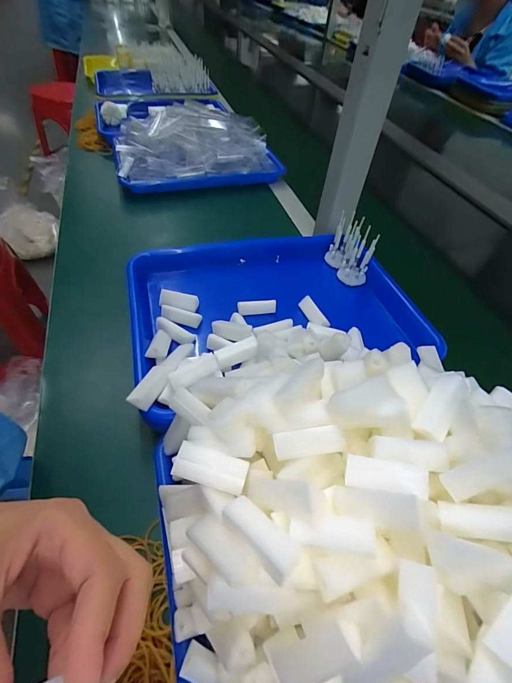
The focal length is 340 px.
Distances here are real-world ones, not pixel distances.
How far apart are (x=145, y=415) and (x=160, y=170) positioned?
542 mm

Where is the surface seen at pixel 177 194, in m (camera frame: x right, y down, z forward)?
(-0.153, -0.289, 0.663)

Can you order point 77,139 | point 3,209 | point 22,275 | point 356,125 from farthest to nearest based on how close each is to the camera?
point 3,209
point 22,275
point 77,139
point 356,125

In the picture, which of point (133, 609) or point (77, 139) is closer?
point (133, 609)

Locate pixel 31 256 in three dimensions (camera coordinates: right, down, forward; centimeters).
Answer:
(-108.3, -41.2, 163.4)

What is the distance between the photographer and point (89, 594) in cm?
14.3

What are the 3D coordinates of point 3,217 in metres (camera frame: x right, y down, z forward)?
(-1.128, -0.556, 1.513)

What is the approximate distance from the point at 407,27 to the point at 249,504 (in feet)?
1.560

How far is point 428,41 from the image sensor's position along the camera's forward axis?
1636 millimetres

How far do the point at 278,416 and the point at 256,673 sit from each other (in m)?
0.138

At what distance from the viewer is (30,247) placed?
1611mm

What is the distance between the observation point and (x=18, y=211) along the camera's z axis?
1539mm

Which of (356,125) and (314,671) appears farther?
(356,125)

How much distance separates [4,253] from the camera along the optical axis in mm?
1057

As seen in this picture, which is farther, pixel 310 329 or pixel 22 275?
pixel 22 275

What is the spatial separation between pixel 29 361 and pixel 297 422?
1121mm

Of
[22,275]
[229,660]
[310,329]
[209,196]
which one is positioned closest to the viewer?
[229,660]

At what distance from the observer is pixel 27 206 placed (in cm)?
172.3

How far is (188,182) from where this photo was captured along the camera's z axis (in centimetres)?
66.1

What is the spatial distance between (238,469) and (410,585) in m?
0.106

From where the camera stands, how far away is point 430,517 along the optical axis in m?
0.188

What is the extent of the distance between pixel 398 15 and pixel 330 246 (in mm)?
247

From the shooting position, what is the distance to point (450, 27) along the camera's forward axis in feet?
5.804
